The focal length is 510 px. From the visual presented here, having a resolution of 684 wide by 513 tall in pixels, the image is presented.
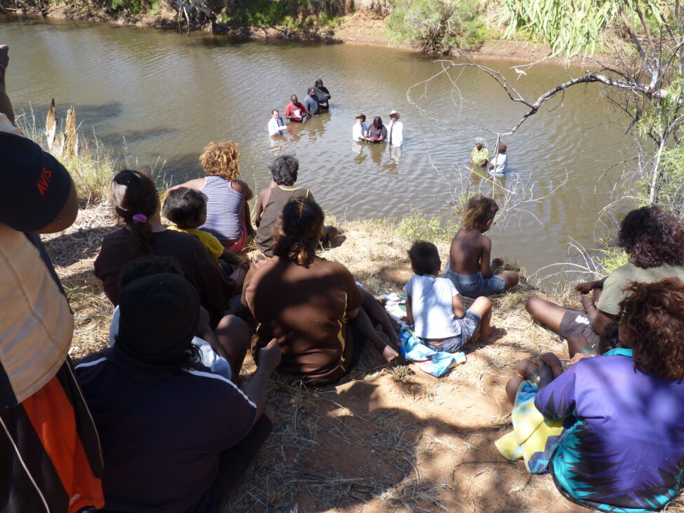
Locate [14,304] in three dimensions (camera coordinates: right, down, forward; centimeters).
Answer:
(-85, 12, 132)

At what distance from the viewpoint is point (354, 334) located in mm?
3334

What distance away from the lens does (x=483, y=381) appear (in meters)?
3.24

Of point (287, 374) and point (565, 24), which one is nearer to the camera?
point (287, 374)

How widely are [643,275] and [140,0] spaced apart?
3094 centimetres

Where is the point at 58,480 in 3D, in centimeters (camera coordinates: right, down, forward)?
(-81, 64, 146)

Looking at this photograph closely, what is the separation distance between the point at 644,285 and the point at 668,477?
32.6 inches

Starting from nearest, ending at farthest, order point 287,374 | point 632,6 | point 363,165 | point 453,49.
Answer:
point 287,374 → point 632,6 → point 363,165 → point 453,49

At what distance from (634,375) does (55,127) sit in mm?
7888

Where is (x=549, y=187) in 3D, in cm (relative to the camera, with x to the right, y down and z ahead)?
(415, -138, 1015)

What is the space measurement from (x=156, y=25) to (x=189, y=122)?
55.0 ft

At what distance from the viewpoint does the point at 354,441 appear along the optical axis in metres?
2.70

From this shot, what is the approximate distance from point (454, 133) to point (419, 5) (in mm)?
10476

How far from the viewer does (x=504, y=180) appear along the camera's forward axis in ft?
34.1

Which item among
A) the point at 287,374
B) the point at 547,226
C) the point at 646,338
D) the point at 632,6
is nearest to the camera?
the point at 646,338

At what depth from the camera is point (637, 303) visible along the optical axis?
211 cm

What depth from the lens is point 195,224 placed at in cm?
363

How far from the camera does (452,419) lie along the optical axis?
290 centimetres

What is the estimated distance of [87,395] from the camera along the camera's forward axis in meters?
1.76

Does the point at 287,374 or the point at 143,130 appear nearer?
the point at 287,374

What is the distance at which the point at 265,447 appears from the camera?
2.63 m

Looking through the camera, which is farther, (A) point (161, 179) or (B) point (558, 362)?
(A) point (161, 179)

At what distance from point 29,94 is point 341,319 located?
16.6 metres
